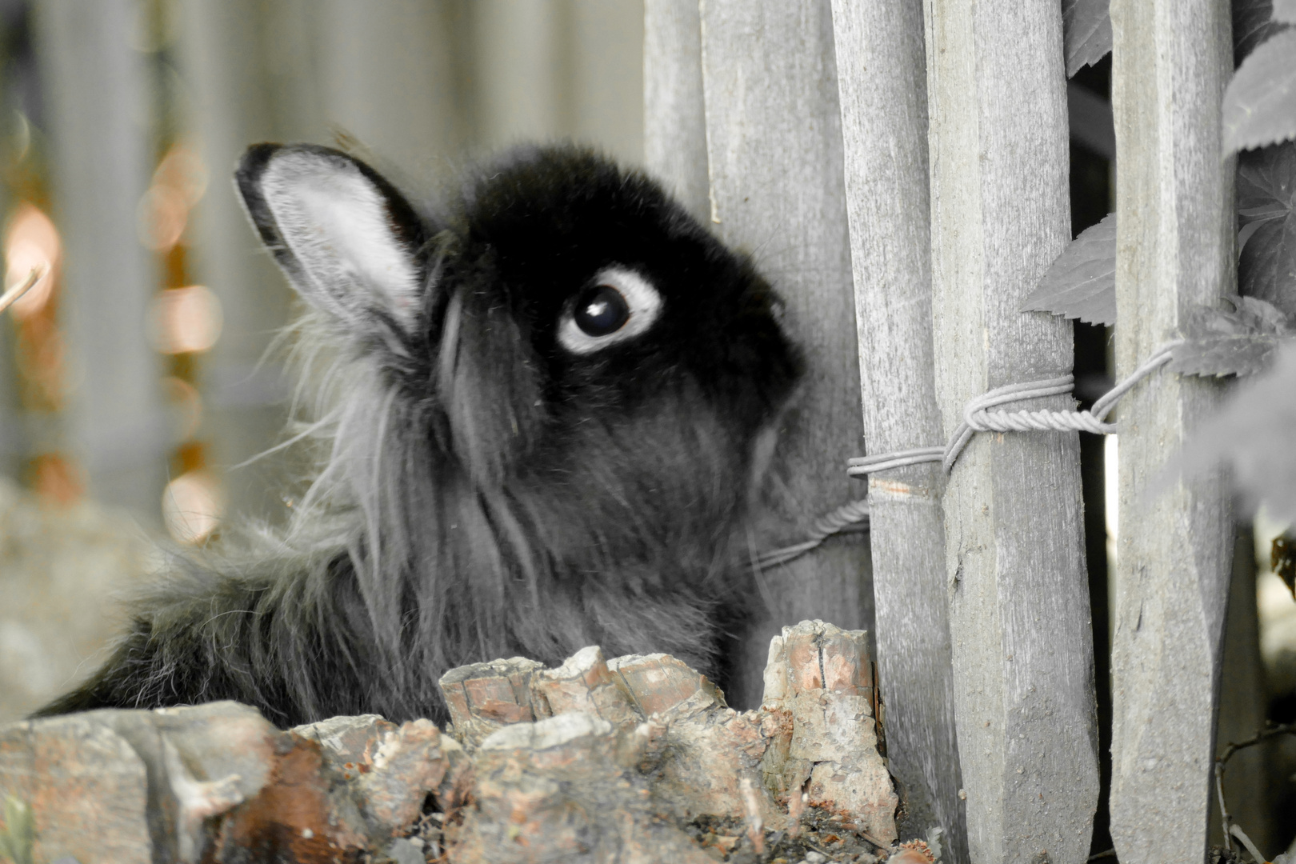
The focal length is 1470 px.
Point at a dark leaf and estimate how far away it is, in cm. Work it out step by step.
Position in the image: (1081, 278)
Edge pixels: (1058, 314), (1115, 214)
Apparent size = √((1115 − 1058)² + (314 − 214)²) = 115 px
Actual size ≈ 2.8 cm
Distance = focal length × actual size / apparent size = 1470 × 2.8 / 115 = 35.8 cm
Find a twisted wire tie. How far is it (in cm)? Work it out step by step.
Position in the image: (963, 437)
Edge pixels: (754, 561), (1177, 343)
Apparent size = √((1177 − 754)² + (561 − 343)²) = 476 px
Actual size ≈ 11.5 cm
Distance = focal length × actual size / apparent size = 1470 × 11.5 / 476 = 35.5 cm
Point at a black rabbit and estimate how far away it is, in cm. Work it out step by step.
Position in the image: (482, 445)
Edge pixels: (47, 709), (716, 242)
Apparent size = √((716 − 47)² + (709 − 242)²) = 816 px
Actual size ≈ 23.8 cm
Distance = focal length × actual size / apparent size = 1470 × 23.8 / 816 = 42.9 cm
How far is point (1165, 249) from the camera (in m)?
0.328
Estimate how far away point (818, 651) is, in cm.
36.2
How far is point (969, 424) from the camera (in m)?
0.356
